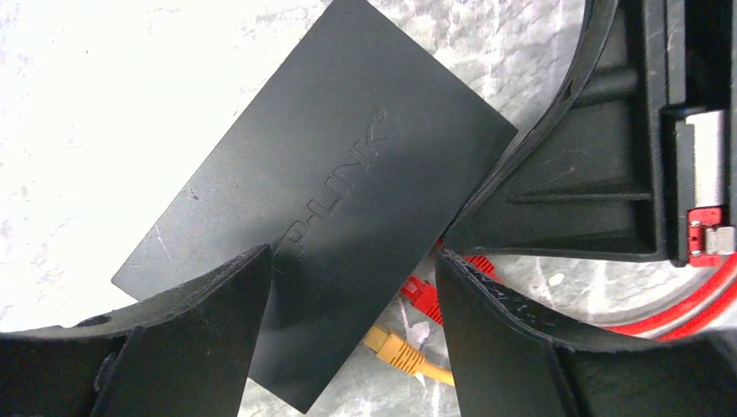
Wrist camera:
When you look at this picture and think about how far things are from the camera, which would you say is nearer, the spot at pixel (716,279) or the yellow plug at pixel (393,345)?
yellow plug at pixel (393,345)
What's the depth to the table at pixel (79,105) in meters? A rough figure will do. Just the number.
0.17
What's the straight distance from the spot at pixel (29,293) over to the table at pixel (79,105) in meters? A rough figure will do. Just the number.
0.09
